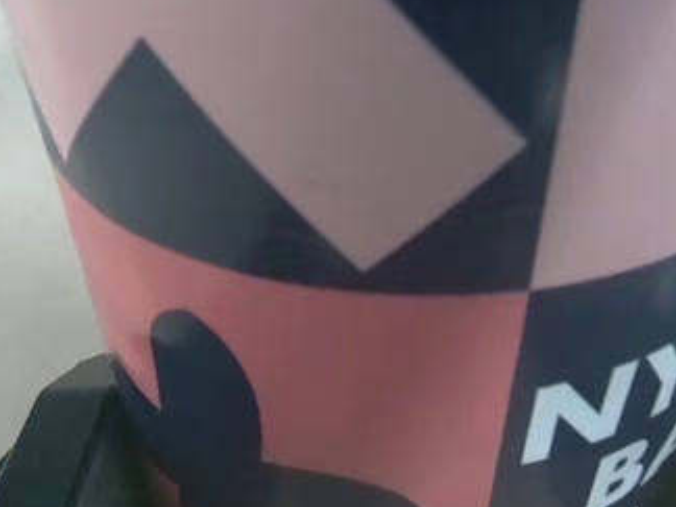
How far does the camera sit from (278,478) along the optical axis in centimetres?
6.0

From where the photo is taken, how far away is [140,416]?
0.067 meters

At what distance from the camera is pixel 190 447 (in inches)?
2.47

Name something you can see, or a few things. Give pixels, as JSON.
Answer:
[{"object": "tube", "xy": [347, 251]}]

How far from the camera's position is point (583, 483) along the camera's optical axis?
0.202ft

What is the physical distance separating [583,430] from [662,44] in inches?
1.05

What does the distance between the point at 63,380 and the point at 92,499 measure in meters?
0.017

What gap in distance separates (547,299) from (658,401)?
16 millimetres

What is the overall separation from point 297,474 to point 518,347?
0.019m

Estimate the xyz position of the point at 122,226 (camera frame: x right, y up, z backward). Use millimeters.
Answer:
(-15, 2, -57)

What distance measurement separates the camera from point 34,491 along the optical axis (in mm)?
63

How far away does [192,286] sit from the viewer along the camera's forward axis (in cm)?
5.5

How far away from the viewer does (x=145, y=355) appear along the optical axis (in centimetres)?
6.1

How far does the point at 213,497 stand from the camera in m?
0.065

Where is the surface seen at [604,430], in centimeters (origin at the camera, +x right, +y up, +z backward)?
(2.0, -1.3, -5.9)
